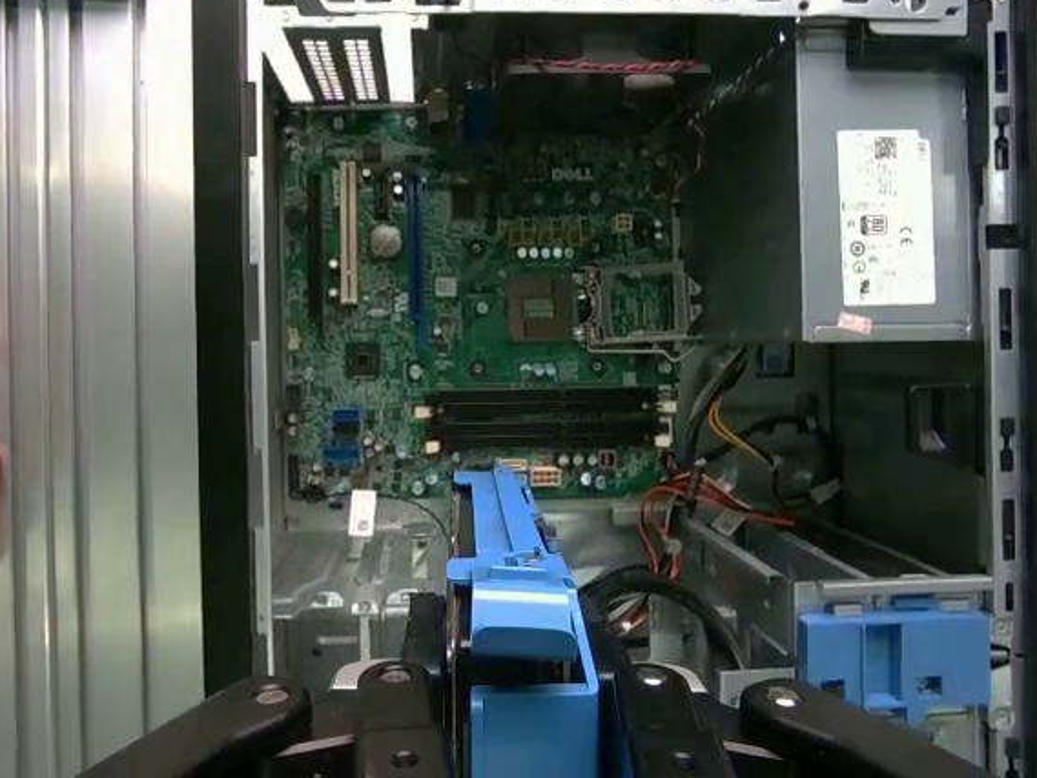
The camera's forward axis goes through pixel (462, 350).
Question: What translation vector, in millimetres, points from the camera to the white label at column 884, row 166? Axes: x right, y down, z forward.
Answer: [188, -82, 317]

